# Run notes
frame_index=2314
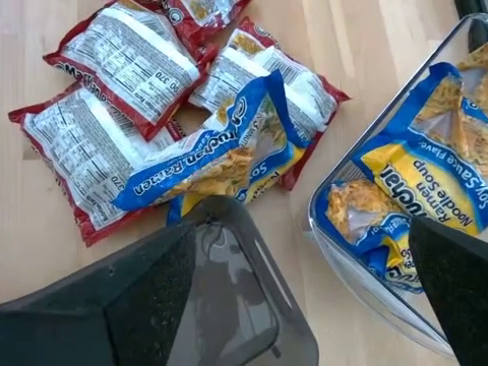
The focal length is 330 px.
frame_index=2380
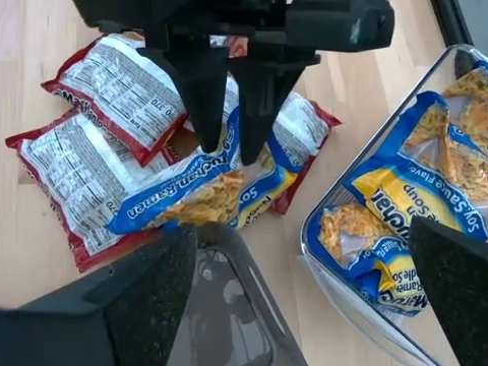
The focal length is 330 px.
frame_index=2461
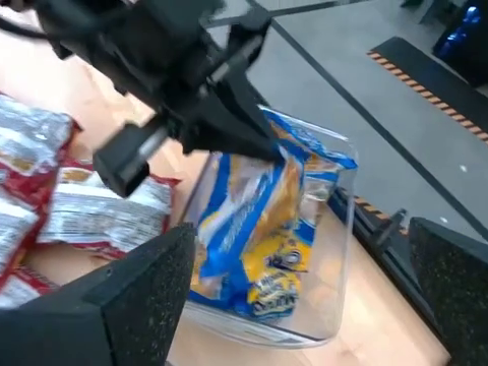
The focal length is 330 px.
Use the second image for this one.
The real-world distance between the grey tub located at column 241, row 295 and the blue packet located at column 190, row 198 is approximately 109 mm.
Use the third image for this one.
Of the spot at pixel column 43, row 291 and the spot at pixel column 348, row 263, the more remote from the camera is the spot at pixel column 348, row 263.
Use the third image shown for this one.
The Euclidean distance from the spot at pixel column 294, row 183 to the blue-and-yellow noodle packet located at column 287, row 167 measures 17 mm.
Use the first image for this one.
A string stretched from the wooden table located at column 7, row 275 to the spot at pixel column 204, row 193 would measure 179 mm.
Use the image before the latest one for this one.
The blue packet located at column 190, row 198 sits 242 mm from the camera.
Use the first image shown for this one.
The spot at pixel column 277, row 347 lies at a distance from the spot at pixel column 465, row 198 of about 194 mm.
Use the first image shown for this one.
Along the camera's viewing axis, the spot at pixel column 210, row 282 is 290 mm out.
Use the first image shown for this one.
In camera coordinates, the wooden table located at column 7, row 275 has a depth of 282 mm.
